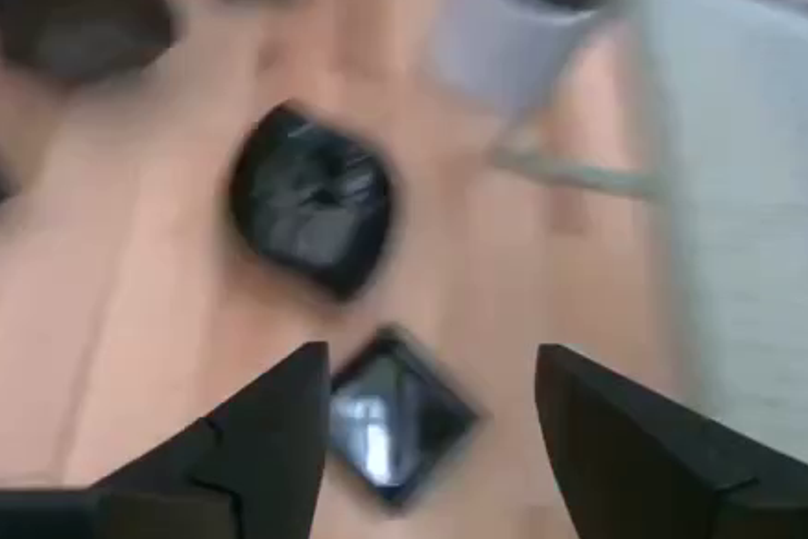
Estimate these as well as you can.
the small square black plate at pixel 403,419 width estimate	61 mm.
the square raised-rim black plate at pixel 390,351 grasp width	62 mm.
